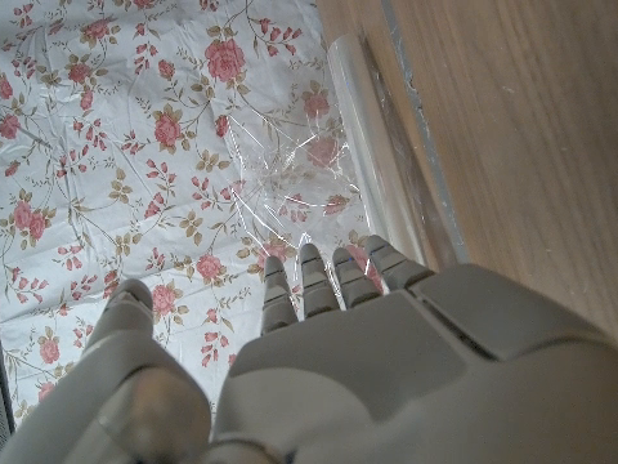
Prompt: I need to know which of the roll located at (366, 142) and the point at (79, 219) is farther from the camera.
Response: the point at (79, 219)

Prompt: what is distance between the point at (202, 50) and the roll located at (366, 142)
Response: approximately 18.7 in

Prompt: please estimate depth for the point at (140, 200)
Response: approximately 22.8 in

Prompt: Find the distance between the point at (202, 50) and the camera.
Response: approximately 23.2 in

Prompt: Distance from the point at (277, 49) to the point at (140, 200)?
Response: approximately 15.9 in

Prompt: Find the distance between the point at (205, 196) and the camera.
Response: approximately 22.8 in

